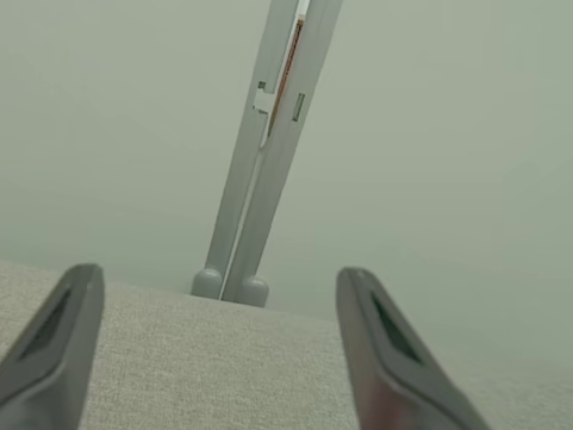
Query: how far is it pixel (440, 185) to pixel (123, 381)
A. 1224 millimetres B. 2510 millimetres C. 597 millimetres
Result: C.
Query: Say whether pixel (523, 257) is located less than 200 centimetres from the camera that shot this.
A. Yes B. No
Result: A.
